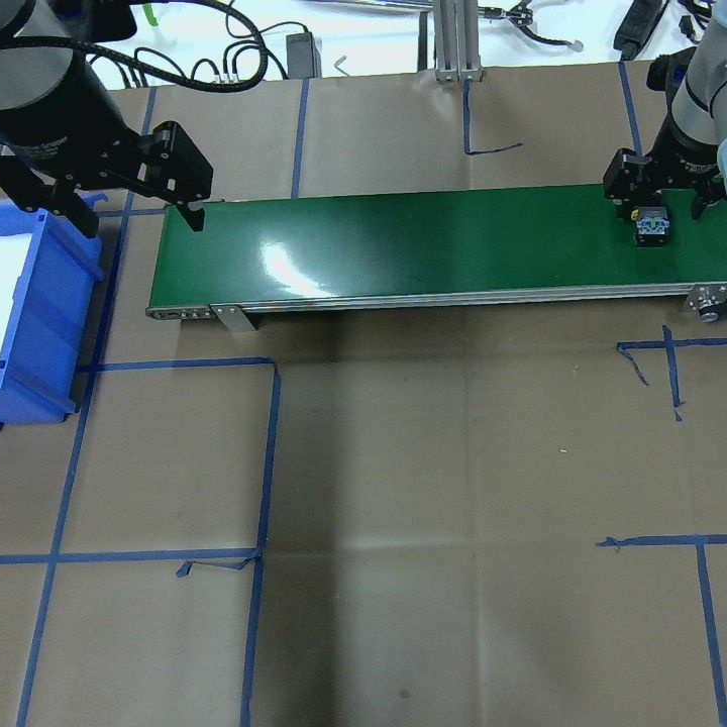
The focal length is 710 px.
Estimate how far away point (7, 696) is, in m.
0.746
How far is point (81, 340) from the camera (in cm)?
91.2
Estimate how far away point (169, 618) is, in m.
0.770
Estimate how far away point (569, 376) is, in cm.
86.5
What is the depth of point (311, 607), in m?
0.771
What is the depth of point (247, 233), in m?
0.900
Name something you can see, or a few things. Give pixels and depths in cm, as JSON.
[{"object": "black power adapter", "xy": [304, 58], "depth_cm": 120.8}]
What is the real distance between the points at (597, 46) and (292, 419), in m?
0.816
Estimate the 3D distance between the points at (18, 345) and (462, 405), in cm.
50.4
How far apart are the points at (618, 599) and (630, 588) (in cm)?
1.8
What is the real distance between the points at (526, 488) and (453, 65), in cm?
63.6
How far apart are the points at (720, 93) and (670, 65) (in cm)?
16.9
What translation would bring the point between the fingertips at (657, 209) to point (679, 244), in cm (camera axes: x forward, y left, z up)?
1.1, -2.9, -4.1
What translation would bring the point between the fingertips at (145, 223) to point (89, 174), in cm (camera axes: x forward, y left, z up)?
-7.8, 0.7, 2.1
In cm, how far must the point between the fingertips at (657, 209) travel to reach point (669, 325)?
14.5
